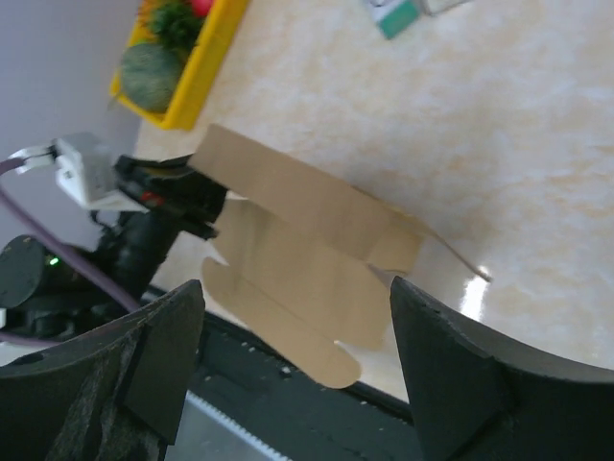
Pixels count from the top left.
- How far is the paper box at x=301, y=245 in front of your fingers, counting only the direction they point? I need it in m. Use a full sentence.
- Along the gripper's pointing direction, the paper box at x=301, y=245 lies ahead of the fingertips by 0.175m.
